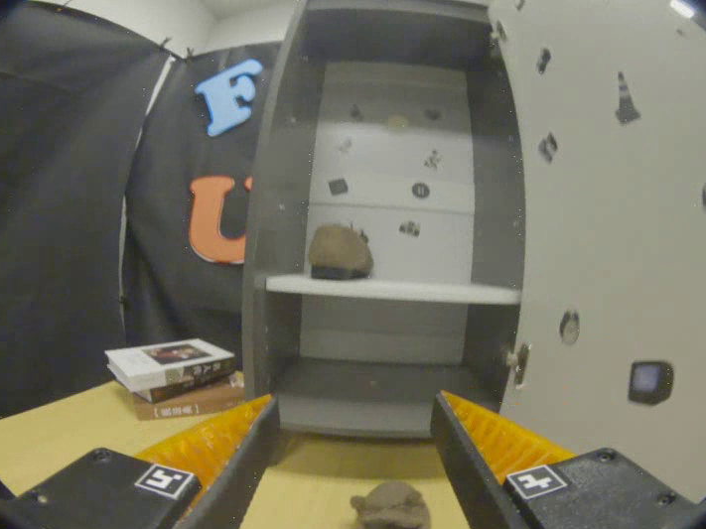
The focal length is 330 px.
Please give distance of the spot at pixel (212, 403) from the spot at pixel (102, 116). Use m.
1.08 m

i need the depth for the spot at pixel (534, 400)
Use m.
0.30 m

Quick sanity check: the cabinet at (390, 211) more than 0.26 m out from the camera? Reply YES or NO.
YES

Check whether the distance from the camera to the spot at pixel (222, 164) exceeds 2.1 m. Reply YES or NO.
NO

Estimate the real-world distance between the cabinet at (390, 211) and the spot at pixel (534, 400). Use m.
0.48 m

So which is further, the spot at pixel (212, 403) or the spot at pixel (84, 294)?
the spot at pixel (84, 294)

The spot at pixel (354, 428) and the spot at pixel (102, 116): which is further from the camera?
the spot at pixel (102, 116)

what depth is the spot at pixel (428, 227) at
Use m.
0.64 m

